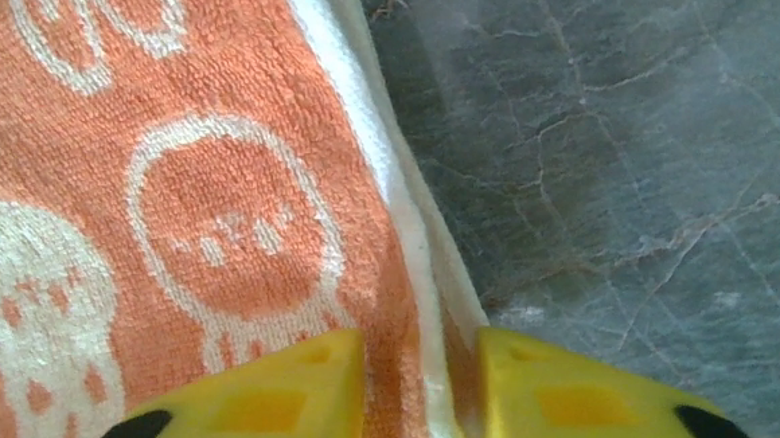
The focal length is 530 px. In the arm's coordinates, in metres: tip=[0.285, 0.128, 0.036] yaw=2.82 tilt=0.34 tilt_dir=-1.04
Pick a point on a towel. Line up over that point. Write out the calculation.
Towel: pixel (207, 199)
Where the gripper would land: (420, 351)
Gap right in the picture ~ -0.044 m
Gap up in the picture ~ 0.024 m
Picture right, in the arm's axes = (cos(yaw), sin(yaw)) = (cos(2.82), sin(2.82)) = (-0.949, 0.316)
Picture up, in the arm's axes = (-sin(yaw), cos(yaw)) = (-0.316, -0.949)
Move = gap right * picture right + gap up * picture up = -0.044 * (-0.949, 0.316) + 0.024 * (-0.316, -0.949) = (0.034, -0.037) m
Goal = tip + move = (0.285, 0.128) + (0.034, -0.037) = (0.319, 0.091) m
Length of the move = sqrt(0.034**2 + (-0.037)**2) = 0.050 m
Lined up already (within 0.02 m)? 0.050 >= 0.02, so no
